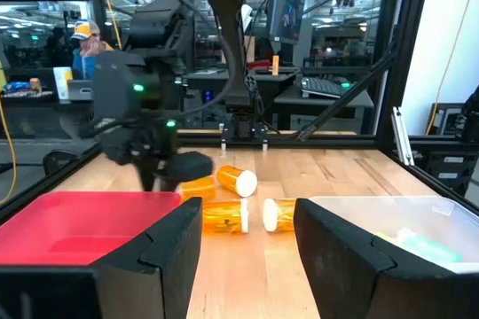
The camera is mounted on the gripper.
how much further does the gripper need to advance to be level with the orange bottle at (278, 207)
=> 25.8 cm
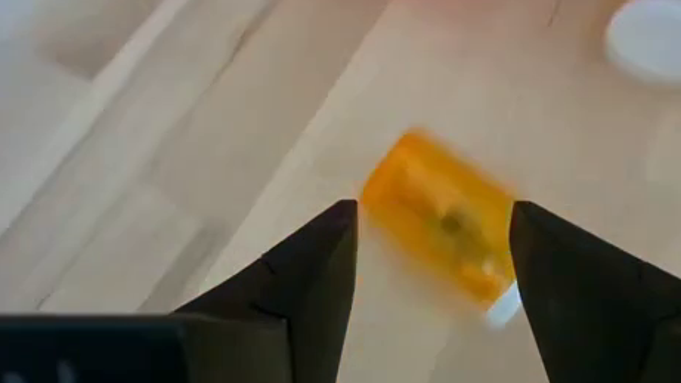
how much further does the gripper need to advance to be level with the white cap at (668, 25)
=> 11.9 cm
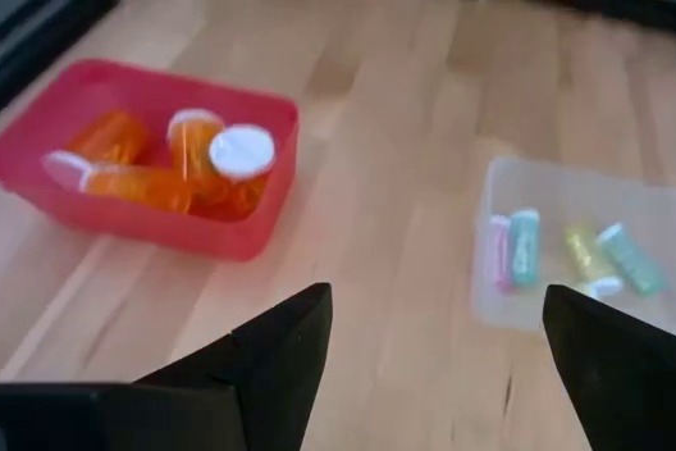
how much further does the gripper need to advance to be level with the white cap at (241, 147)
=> 20.8 cm
